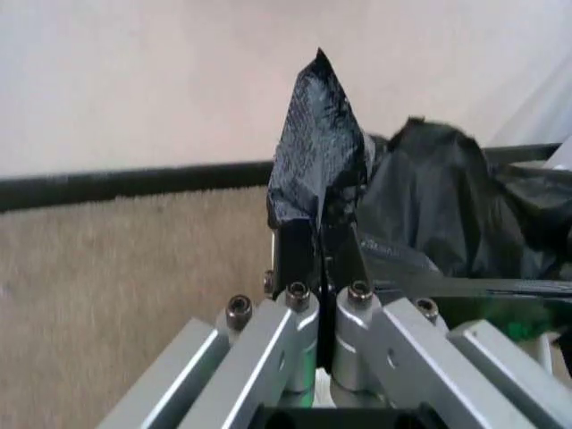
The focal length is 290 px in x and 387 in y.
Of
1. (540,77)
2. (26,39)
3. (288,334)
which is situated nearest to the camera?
(288,334)

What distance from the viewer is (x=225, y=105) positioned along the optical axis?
1.669 ft

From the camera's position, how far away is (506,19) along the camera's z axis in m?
0.585

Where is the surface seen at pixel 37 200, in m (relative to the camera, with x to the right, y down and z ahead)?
(-0.420, -0.018, 0.492)

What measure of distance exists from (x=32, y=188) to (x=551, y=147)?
1.394 m

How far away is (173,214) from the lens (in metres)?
0.560

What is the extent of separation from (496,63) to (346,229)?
74.9 centimetres

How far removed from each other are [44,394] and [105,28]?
367mm

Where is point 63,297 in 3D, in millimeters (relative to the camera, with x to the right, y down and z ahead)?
(-334, 94, 440)

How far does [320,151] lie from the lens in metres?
0.124

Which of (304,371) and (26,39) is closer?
(304,371)

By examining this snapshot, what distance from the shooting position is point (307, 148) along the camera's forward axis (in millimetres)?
124

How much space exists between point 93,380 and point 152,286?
127mm

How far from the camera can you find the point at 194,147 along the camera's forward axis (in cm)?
54.1

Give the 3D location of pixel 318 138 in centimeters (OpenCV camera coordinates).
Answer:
(1.5, -2.5, 12.4)

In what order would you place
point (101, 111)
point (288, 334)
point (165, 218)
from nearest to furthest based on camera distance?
point (288, 334), point (101, 111), point (165, 218)

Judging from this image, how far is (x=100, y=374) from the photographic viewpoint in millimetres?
395

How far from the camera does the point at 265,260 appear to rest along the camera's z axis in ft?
1.840

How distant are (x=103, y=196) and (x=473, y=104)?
839 mm

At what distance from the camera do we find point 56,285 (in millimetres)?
447

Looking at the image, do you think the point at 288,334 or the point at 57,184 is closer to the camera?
the point at 288,334

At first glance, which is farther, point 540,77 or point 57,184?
point 540,77

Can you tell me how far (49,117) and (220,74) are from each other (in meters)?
0.258
